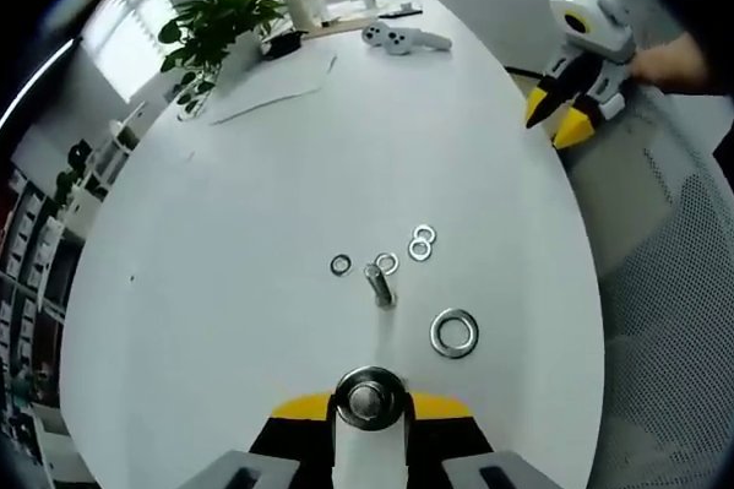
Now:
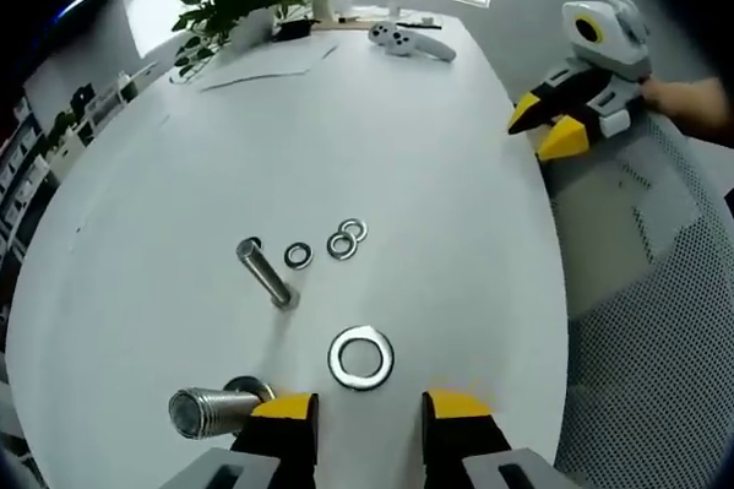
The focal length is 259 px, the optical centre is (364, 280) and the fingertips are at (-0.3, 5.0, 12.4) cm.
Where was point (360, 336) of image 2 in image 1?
[450, 316]
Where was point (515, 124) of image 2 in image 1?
[530, 119]
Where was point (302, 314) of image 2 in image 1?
[401, 309]
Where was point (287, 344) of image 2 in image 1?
[396, 334]
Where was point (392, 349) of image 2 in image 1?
[475, 322]
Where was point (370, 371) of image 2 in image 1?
[463, 342]
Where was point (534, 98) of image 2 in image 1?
[542, 93]
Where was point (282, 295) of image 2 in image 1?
[387, 298]
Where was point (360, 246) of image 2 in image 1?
[434, 247]
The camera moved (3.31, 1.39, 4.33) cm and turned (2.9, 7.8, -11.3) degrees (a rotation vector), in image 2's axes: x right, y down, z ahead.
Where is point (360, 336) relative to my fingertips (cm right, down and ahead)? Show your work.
In image 1: (450, 316)
Lens distortion: too large to triangulate
Depth ≈ 14.3 cm
Right of the camera = (x − centre x) × depth / focal length = (360 − 364) × 14.3 / 259 = -0.2 cm
Down from the camera = (y − centre y) × depth / focal length = (336 − 280) × 14.3 / 259 = 3.1 cm
From the fingertips = (right, down, depth) − fingertips = (-0.2, 3.1, 14.3) − (-0.3, 5.0, 12.4) = (0.1, -1.9, 1.9) cm
Between the fingers? no
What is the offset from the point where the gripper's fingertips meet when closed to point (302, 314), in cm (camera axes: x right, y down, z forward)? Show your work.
In image 1: (401, 309)
Lens distortion: small
Without the rotation = (401, 309) rotated by (-2.9, -7.8, 11.3) degrees = (358, 325)
Disparity in x = 358 − 302 = 56 px
Pixels from centre = 358 − 364 = -6 px
Depth = (focal length × move right − pixels from centre × move ahead) / disparity = (259 × 3.31 − (-6) × 4.33) / 56 = (857.29 − (-25.98)) / 56 = 883.27 / 56 = 15.8 cm
Right of the camera = (x − centre x) × depth / focal length = (302 − 364) × 15.8 / 259 = -3.8 cm
Down from the camera = (y − centre y) × depth / focal length = (314 − 280) × 15.8 / 259 = 2.1 cm
From the fingertips = (right, down, depth) − fingertips = (-3.8, 2.1, 15.8) − (-0.3, 5.0, 12.4) = (-3.5, -2.9, 3.4) cm
Between the fingers? no
